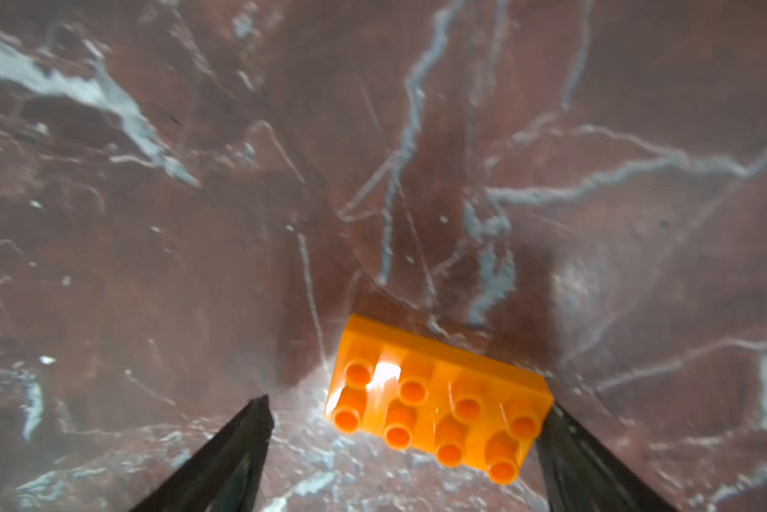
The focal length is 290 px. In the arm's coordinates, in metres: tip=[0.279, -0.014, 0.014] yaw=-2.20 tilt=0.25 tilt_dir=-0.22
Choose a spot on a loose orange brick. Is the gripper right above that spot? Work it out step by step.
Loose orange brick: pixel (435, 405)
Spot straight below the gripper: (400, 413)
Error right in the picture ≈ 0.011 m
Error up in the picture ≈ 0.009 m
Picture right, in the arm's axes = (cos(yaw), sin(yaw)) = (cos(-2.20), sin(-2.20)) = (-0.589, -0.808)
Picture up, in the arm's axes = (-sin(yaw), cos(yaw)) = (0.808, -0.589)
Move = error right × picture right + error up × picture up = 0.011 × (-0.589, -0.808) + 0.009 × (0.808, -0.589) = (0.001, -0.014) m
Target = tip + move = (0.279, -0.014) + (0.001, -0.014) = (0.280, -0.028) m
Length of the move = √(0.001² + (-0.014)²) = 0.014 m
Lined up (within 0.02 m)? 0.014 < 0.02, so yes
